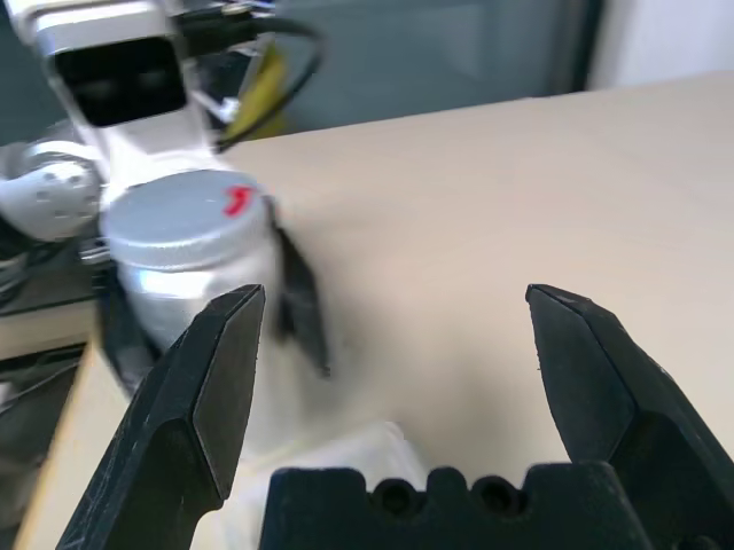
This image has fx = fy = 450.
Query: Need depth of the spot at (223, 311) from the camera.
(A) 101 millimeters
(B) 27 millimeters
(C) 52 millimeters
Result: (A)
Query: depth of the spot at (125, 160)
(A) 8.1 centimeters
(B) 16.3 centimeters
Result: (B)
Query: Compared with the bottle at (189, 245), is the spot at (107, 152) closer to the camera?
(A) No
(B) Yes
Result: (A)
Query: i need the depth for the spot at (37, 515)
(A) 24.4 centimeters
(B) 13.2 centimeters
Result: (A)
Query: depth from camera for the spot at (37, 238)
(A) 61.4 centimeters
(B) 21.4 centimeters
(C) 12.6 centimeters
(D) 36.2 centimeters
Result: (B)
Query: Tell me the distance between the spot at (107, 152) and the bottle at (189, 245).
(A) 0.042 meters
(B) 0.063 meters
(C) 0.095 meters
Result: (B)
